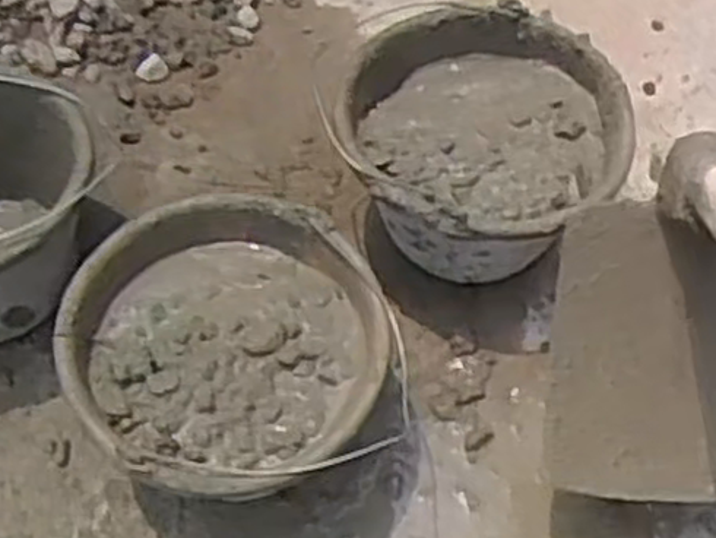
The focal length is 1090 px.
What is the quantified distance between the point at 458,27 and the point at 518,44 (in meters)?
0.061

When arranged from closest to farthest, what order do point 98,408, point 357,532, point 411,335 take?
point 98,408, point 357,532, point 411,335

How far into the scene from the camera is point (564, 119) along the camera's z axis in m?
0.936

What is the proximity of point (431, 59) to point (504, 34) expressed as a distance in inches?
2.68

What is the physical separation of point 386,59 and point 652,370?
354 millimetres

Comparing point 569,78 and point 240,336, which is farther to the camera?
point 569,78

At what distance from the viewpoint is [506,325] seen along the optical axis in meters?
1.022

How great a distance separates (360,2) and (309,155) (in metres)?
0.214

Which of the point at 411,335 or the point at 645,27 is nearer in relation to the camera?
the point at 411,335

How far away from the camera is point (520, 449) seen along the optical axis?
933 mm

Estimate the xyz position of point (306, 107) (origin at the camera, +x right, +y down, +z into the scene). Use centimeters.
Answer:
(-5.4, -16.8, 113.3)

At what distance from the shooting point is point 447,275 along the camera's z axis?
1016 mm

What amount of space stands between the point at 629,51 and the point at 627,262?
0.443 meters

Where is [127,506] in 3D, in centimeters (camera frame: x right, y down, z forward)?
(-19.2, 19.8, 90.7)

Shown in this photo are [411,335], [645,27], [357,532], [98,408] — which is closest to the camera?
[98,408]

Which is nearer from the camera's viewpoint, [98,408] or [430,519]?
[98,408]

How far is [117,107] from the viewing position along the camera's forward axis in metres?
1.122

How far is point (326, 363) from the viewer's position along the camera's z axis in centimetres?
82.3

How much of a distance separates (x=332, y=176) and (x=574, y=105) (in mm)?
257

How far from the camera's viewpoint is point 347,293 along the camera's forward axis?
2.803ft

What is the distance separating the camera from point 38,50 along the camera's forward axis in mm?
1195

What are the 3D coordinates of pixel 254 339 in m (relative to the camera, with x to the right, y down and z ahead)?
(-0.079, 0.054, 0.832)

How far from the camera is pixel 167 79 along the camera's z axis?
1.162 m
